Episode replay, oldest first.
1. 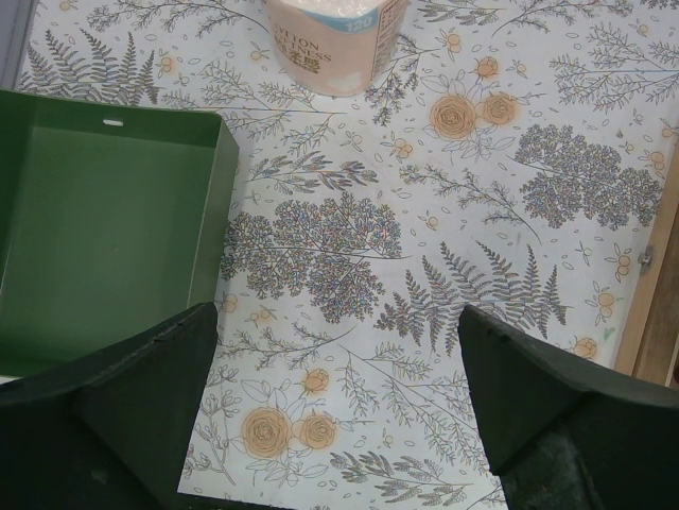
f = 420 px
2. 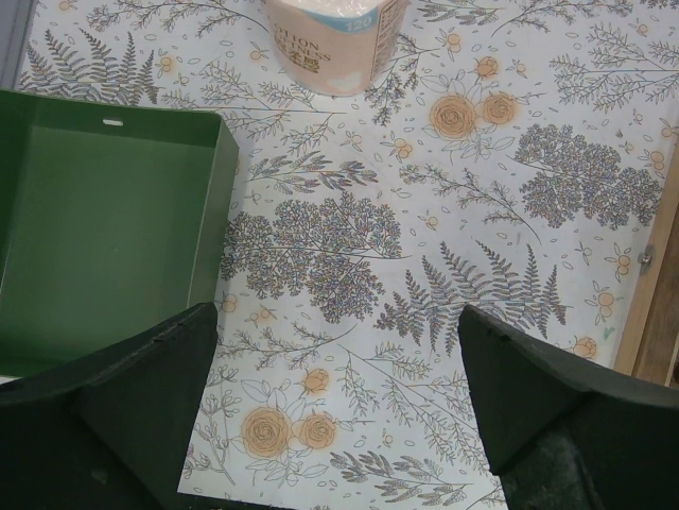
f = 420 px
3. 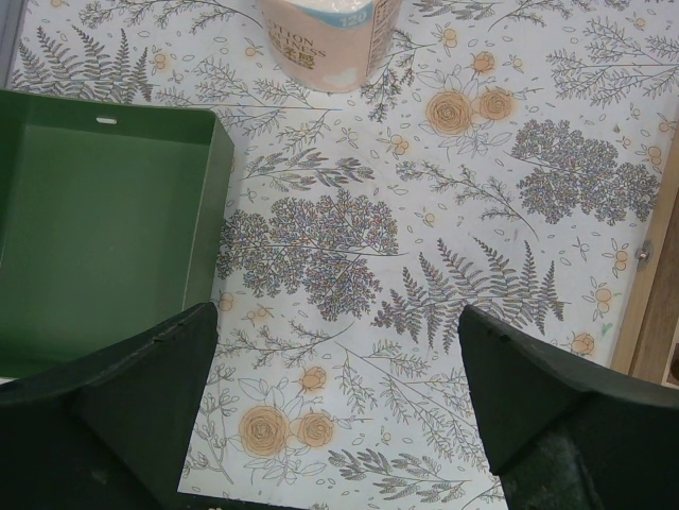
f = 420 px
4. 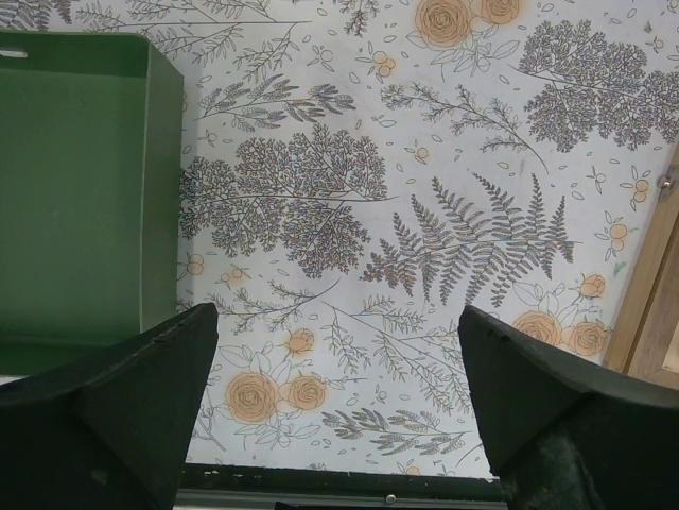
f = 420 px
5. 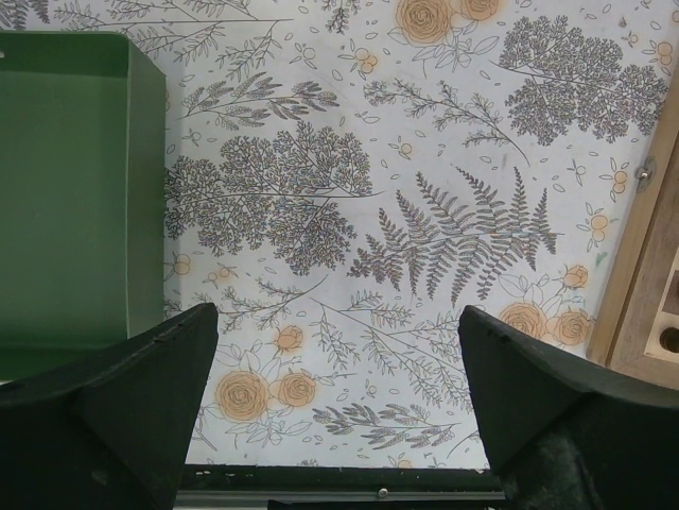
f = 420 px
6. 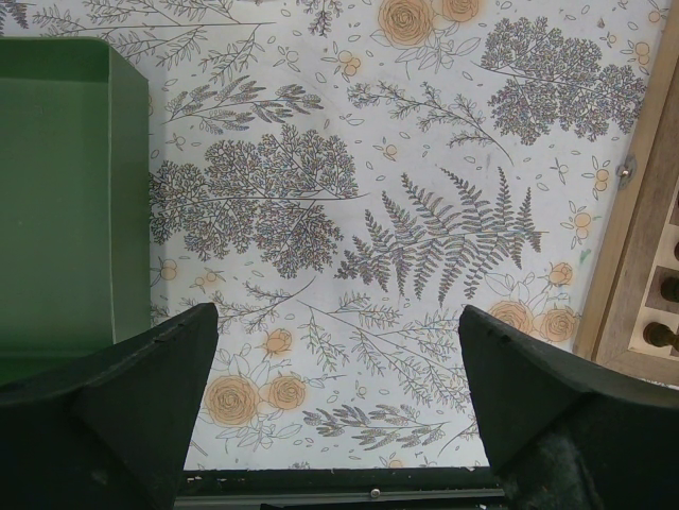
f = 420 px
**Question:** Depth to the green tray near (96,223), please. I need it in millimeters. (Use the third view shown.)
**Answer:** 337

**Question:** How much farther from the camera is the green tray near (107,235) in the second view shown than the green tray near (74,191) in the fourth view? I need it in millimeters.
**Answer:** 50

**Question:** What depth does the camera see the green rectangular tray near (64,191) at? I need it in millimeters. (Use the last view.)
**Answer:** 282

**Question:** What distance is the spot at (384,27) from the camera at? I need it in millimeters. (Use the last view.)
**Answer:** 288

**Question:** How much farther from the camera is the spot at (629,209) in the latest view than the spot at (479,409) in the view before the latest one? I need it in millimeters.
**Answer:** 170

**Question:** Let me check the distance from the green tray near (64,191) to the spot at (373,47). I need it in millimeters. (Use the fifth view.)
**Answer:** 239

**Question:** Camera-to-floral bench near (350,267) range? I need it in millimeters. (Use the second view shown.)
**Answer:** 339

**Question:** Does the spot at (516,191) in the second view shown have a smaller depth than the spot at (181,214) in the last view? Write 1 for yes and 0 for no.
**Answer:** 0

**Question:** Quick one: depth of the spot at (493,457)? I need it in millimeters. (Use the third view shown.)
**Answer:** 113

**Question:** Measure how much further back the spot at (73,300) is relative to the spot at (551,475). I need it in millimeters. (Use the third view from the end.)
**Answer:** 213

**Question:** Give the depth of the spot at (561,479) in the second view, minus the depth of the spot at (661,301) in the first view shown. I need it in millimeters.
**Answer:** -235

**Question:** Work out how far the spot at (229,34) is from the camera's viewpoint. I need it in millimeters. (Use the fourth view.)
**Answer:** 282

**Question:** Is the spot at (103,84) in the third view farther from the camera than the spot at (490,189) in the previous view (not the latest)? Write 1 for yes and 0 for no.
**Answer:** 1

